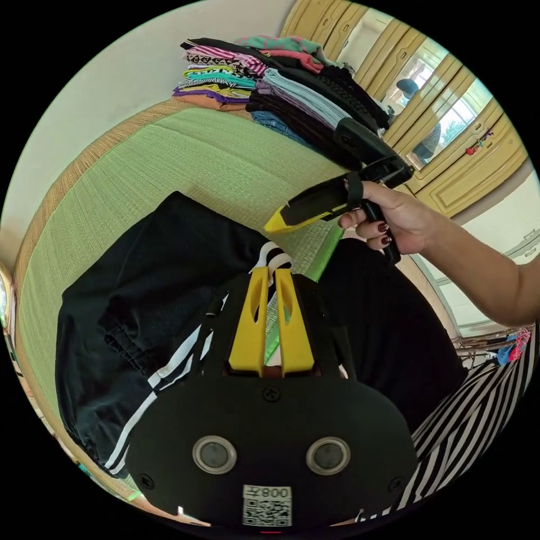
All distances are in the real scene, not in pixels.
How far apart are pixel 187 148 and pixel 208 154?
95mm

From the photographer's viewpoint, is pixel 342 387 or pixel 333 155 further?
pixel 333 155

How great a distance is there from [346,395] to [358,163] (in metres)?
0.68

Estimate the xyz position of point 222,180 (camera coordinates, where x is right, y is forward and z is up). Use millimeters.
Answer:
(-134, 359, 247)

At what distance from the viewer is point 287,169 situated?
1.374 feet

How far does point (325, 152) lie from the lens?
1.554 ft

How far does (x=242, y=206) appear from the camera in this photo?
347 millimetres

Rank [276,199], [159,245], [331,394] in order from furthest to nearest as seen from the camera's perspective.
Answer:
[276,199]
[159,245]
[331,394]

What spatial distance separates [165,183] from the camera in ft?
1.06

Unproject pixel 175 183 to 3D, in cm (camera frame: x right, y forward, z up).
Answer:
(-26.1, 33.0, 24.1)

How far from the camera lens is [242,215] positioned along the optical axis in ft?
1.12

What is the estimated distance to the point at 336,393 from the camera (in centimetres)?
4.6

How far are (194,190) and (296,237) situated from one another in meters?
0.28

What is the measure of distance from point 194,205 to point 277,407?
13.98 inches

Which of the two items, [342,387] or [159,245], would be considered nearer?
[342,387]

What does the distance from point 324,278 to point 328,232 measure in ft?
0.41

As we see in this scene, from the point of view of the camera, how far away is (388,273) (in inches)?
11.24

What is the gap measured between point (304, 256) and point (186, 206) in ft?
0.91

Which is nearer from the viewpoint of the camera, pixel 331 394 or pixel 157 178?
pixel 331 394

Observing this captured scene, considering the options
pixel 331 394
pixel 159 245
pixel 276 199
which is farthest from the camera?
pixel 276 199

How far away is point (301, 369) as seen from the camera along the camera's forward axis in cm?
6.1

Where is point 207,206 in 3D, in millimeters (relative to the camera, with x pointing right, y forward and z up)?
(-153, 330, 159)

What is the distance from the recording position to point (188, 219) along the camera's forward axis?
0.28 metres
